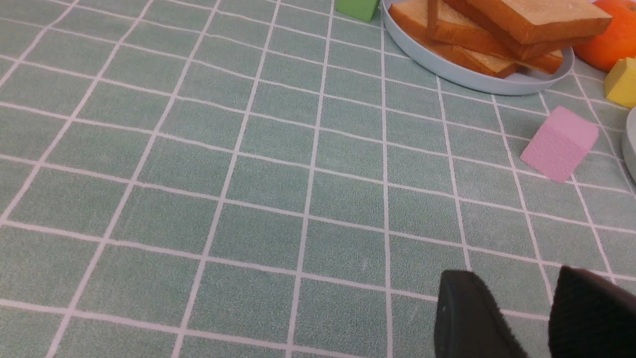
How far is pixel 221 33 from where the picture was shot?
1.346 feet

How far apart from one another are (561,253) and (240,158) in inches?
8.44

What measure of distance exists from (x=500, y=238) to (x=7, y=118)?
304 millimetres

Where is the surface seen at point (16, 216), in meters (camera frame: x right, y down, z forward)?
(-0.147, 0.018, 0.244)

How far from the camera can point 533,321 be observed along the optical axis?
27.1cm

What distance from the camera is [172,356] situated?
212mm

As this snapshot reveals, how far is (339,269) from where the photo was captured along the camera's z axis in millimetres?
266

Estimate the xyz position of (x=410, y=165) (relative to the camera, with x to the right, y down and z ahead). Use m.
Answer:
(0.065, -0.010, 0.345)

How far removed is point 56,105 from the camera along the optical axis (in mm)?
306

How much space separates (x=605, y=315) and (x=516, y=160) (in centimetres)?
29.8

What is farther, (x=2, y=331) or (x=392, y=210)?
(x=392, y=210)

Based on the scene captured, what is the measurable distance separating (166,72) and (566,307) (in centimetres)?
31.2

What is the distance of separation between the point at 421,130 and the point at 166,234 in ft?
0.690

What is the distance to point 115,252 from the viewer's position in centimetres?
24.2

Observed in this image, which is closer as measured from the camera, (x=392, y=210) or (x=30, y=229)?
(x=30, y=229)

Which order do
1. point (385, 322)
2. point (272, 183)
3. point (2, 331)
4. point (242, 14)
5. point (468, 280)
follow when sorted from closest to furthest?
point (468, 280) < point (2, 331) < point (385, 322) < point (272, 183) < point (242, 14)

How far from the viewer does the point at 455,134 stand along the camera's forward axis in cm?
38.6

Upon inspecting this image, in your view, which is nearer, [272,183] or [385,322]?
[385,322]

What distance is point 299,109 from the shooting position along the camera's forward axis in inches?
14.25

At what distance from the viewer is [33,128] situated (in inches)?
11.33

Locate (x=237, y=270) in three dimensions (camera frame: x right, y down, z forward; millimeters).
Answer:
(-41, 46, 250)

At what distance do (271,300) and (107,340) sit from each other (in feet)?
0.242

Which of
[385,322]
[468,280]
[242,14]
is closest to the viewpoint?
[468,280]
